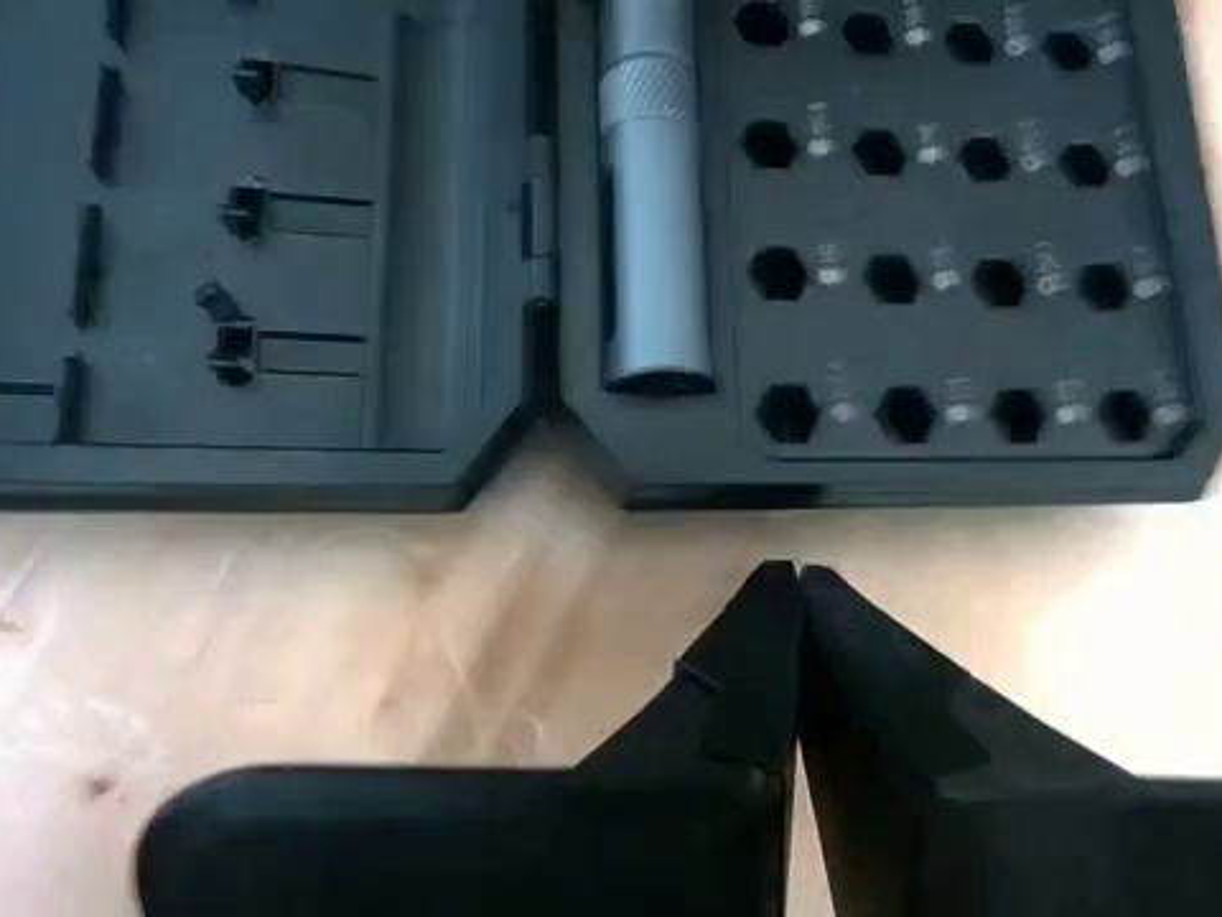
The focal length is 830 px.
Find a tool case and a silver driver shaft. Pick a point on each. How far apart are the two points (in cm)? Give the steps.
Tool case: at (507, 230), depth ≈ 9.9 cm
Silver driver shaft: at (642, 207), depth ≈ 9.7 cm
Offset in the image plane ≈ 1.7 cm
Depth offset = 9.9 - 9.7 = 0.2 cm
Straight-line distance = √(offset in the image plane² + depth offset²) = √(1.7² + 0.2²) = 1.7 cm
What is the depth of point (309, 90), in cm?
10.1
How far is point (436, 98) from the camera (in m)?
0.10
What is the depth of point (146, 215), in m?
0.09
